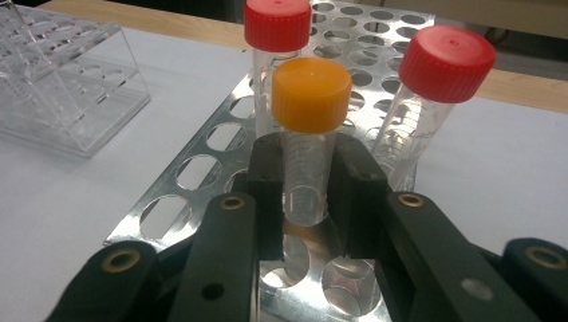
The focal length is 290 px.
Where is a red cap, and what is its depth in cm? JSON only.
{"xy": [448, 59], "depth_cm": 6.9}
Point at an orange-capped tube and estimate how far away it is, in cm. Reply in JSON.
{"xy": [312, 79], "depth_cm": 6.4}
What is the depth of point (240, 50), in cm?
33.8
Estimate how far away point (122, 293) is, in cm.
4.9
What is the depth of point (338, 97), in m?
0.062
